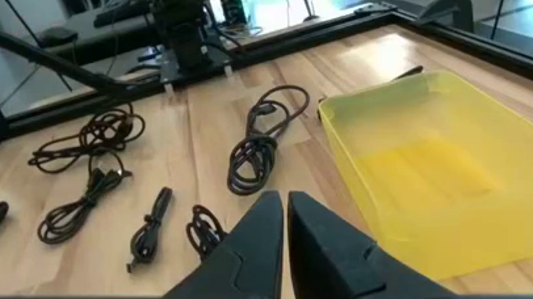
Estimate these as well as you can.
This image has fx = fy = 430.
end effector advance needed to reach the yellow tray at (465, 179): 22.9 centimeters.
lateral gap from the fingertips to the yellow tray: Right 17.5 centimeters.
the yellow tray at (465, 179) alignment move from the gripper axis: Right 17.5 centimeters / down 10.8 centimeters.
